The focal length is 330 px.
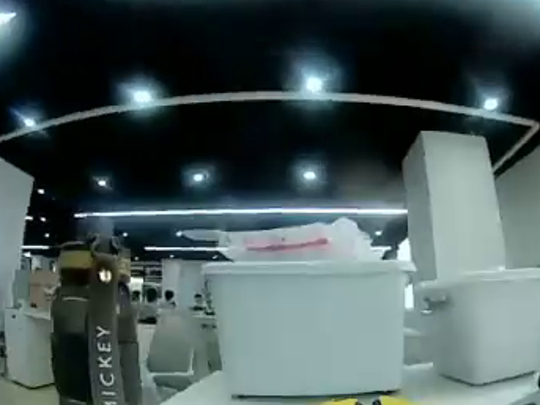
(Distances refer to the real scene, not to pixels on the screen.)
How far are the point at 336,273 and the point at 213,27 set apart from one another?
249.4cm

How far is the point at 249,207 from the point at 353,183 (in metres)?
1.63

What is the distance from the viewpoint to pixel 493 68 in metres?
2.24

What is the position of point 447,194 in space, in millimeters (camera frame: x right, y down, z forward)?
(1618, -97, 2742)

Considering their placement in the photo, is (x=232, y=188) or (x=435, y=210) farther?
(x=232, y=188)

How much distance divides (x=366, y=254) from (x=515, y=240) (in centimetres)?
380.1

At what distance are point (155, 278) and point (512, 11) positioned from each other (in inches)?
243.63

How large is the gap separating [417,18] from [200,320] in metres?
2.57

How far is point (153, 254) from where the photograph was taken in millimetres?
5982

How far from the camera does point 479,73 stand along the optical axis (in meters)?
2.36

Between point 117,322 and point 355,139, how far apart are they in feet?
12.20

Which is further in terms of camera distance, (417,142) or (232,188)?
(232,188)

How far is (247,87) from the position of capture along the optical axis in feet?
10.11

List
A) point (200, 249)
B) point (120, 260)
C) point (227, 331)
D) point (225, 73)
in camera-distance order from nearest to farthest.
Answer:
point (120, 260) < point (227, 331) < point (225, 73) < point (200, 249)

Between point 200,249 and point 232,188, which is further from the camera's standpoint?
point 200,249

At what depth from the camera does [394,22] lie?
7.059 ft

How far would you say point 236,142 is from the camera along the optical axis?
394.4cm

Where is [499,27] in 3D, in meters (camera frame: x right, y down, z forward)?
(1.617, -1.437, 1.849)

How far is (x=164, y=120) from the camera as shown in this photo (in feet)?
11.95

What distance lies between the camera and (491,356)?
0.51 m

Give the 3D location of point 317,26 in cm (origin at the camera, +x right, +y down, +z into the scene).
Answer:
(27.8, -138.5, 233.9)

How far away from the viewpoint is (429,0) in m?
1.87

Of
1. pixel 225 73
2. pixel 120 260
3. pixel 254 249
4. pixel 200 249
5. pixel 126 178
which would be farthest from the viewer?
pixel 200 249
